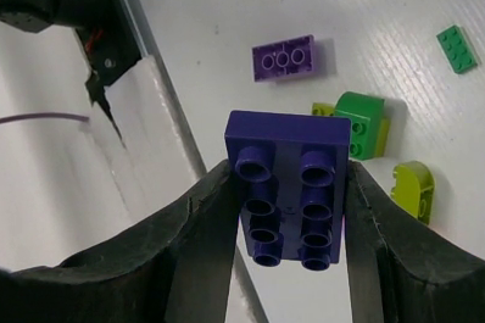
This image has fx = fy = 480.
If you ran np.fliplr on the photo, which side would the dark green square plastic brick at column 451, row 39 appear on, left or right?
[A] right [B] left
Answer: B
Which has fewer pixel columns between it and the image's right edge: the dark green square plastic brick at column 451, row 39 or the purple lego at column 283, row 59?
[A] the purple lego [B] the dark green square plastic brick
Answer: B
